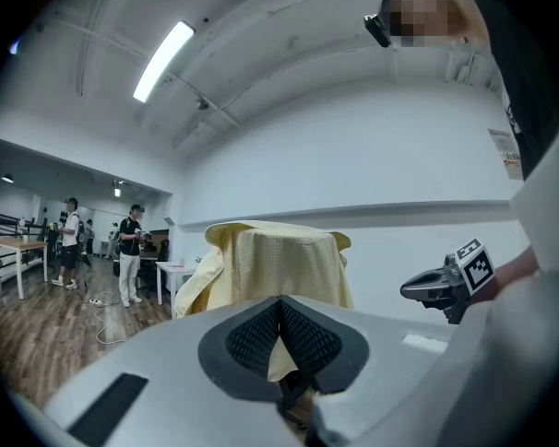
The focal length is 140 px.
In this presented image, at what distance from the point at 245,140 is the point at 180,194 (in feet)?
6.651

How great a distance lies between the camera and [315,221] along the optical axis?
1280 millimetres

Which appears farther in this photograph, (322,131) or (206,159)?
(206,159)

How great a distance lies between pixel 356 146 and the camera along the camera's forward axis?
107.2 cm

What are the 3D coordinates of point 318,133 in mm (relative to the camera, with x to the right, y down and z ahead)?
(408, -950, 1286)

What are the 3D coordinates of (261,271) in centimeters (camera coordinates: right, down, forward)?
(-3.9, 10.3, 28.7)

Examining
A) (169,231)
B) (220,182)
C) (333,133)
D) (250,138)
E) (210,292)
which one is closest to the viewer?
(210,292)

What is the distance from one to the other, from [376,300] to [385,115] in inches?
66.25

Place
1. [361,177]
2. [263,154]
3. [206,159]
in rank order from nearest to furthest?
1. [361,177]
2. [263,154]
3. [206,159]

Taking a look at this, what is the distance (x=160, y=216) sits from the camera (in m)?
2.801

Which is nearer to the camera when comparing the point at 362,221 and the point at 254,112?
the point at 362,221

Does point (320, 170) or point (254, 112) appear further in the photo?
point (254, 112)

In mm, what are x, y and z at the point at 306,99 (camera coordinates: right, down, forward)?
(347, -1614, 1436)

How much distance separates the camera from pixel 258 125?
70.45 inches

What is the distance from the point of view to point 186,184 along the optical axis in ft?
8.794

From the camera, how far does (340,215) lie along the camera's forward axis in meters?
1.165

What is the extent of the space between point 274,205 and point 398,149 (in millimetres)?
1258

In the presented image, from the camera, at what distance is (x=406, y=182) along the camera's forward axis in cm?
83.3

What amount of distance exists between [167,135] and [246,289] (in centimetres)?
381.6

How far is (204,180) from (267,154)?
1.393 meters

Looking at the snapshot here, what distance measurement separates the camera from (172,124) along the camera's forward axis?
2.064 m

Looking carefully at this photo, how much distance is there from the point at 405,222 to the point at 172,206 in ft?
12.237

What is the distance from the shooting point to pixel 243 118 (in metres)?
1.932
